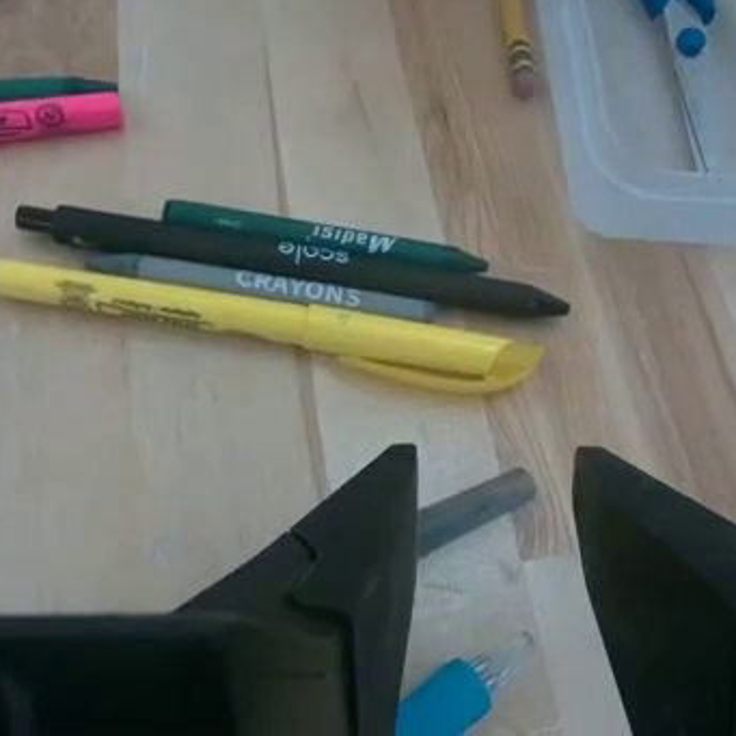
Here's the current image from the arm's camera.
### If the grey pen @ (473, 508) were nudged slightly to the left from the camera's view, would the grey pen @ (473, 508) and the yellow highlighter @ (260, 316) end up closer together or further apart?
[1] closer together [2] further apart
1

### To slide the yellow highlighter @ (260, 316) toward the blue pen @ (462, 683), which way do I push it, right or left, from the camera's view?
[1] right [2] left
1

